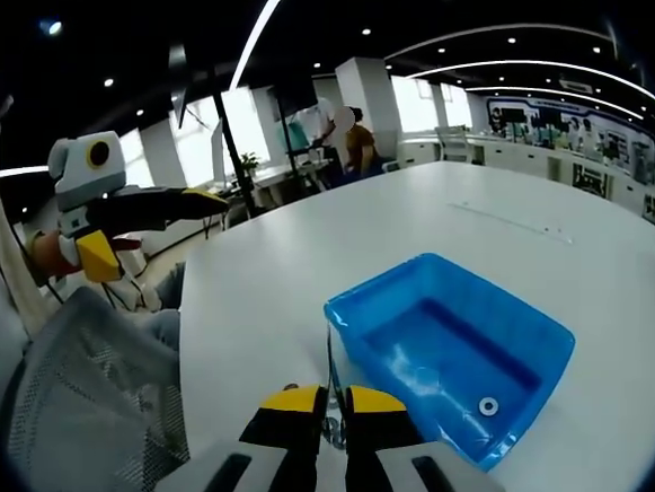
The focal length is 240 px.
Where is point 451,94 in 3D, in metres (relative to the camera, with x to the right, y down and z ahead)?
(3.155, -4.081, 4.654)

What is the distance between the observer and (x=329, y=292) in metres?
0.288

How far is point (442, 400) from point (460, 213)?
1.273ft

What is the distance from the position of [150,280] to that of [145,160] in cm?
214.2

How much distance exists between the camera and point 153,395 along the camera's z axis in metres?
0.164

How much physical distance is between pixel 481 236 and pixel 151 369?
1.639ft

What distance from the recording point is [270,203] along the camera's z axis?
2.792 m

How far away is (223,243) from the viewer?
0.580 m

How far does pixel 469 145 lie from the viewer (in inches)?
88.24

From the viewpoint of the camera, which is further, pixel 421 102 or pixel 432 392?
pixel 421 102

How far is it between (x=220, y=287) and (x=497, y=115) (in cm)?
601.0

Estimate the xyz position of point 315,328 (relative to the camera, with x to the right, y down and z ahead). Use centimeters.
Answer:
(-1.3, 8.6, 23.6)

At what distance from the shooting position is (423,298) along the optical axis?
22.5cm

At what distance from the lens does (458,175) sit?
0.727 metres

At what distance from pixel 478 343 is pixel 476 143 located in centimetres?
285.9

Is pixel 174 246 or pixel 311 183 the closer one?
pixel 311 183

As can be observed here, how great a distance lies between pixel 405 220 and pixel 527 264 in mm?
247

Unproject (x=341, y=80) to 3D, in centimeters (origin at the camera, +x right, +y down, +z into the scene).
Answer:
(22.1, -300.3, 352.6)

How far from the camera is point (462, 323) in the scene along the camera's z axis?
0.606ft

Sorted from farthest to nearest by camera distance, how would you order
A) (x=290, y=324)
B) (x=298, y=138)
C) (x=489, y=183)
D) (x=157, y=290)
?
(x=298, y=138), (x=157, y=290), (x=489, y=183), (x=290, y=324)

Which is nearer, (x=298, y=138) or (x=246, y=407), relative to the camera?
(x=246, y=407)

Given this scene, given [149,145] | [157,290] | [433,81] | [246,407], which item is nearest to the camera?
[246,407]

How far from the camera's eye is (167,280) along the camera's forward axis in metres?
0.928
